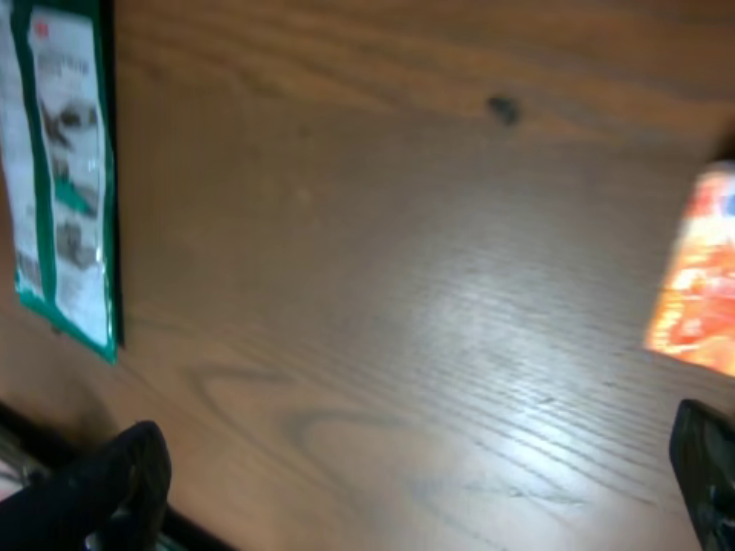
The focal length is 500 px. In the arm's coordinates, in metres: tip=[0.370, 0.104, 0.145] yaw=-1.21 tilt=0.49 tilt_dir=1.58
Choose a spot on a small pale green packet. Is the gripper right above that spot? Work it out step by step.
Small pale green packet: at (49, 32)
Spot straight below the gripper: (560, 269)
Offset right in the image ≈ -0.339 m
Offset up in the image ≈ 0.127 m
Image right, in the arm's axes = (cos(yaw), sin(yaw)) = (cos(-1.21), sin(-1.21)) = (0.353, -0.936)
Image up, in the arm's axes = (-sin(yaw), cos(yaw)) = (0.936, 0.353)
Move = offset right * image right + offset up * image up = -0.339 * (0.353, -0.936) + 0.127 * (0.936, 0.353) = (-0.001, 0.362) m
New position = tip + move = (0.370, 0.104) + (-0.001, 0.362) = (0.369, 0.466) m
Length of the move = sqrt((-0.001)^2 + 0.362^2) = 0.362 m
Lined up (within 0.02 m)? 0.362 >= 0.02, so no
